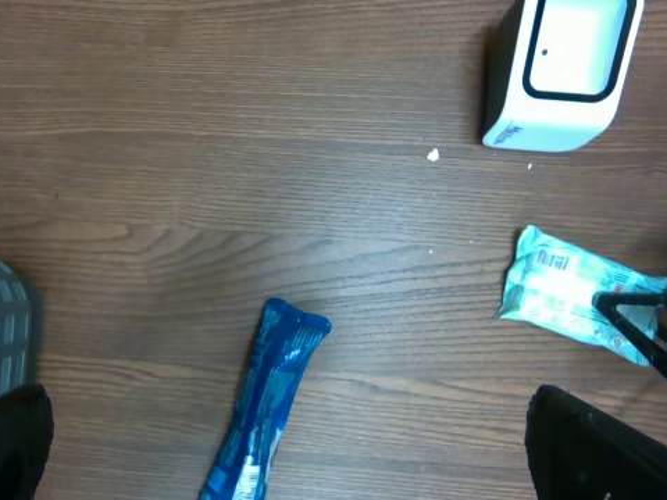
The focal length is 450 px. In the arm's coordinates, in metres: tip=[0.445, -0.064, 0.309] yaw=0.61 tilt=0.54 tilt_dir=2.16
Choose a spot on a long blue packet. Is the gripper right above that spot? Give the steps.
Long blue packet: at (295, 331)
Going straight down, the gripper lands at: (276, 321)
Offset right in the picture ≈ 0.015 m
Offset up in the picture ≈ -0.007 m
Picture right, in the arm's axes = (cos(yaw), sin(yaw)) = (cos(0.61), sin(0.61)) = (0.820, 0.573)
Picture up, in the arm's axes = (-sin(yaw), cos(yaw)) = (-0.573, 0.820)
Move = offset right * picture right + offset up * picture up = 0.015 * (0.820, 0.573) + (-0.007) * (-0.573, 0.820) = (0.016, 0.003) m
Goal = tip + move = (0.445, -0.064) + (0.016, 0.003) = (0.461, -0.061) m
Distance to move = sqrt(0.016^2 + 0.003^2) = 0.016 m
Lined up (within 0.02 m)? 0.016 < 0.02, so yes
